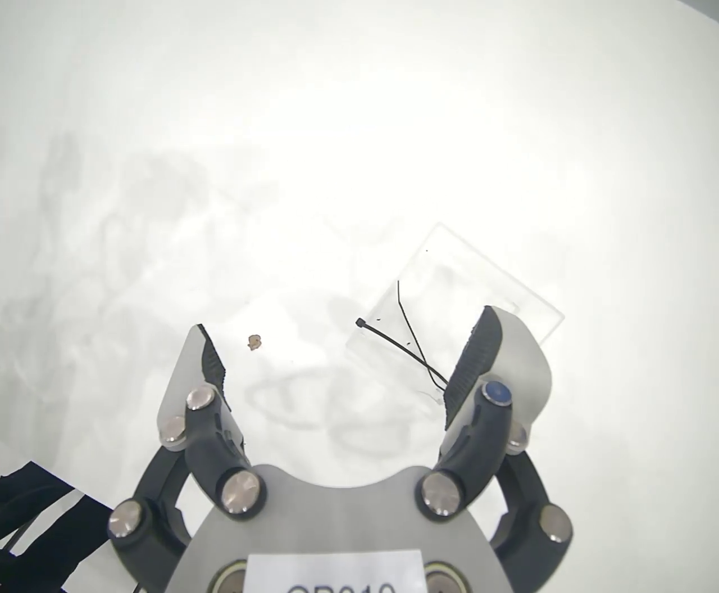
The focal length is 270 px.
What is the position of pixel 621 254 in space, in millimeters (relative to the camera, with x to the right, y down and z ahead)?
(193, -27, 183)

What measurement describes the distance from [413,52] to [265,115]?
0.381ft

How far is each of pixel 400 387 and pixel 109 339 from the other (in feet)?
0.85

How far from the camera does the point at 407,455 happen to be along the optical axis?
0.708 ft

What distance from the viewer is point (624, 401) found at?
0.628 feet

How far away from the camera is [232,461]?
6.4 centimetres

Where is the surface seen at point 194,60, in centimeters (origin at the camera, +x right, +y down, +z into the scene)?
(-12.5, -18.3, 20.2)

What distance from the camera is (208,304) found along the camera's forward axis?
0.22 m

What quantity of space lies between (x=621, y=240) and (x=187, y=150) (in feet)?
1.10

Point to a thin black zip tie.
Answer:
[408, 352]

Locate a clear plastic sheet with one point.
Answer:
(499, 282)

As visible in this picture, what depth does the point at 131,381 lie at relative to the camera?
0.24 metres

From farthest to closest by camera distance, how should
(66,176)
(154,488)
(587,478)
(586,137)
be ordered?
1. (66,176)
2. (587,478)
3. (586,137)
4. (154,488)

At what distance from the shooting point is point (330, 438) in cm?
22.3

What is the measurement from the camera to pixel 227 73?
7.88 inches

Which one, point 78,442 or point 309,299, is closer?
point 309,299

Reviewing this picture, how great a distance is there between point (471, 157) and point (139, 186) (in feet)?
0.87

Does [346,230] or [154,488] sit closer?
[154,488]

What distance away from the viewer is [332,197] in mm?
204
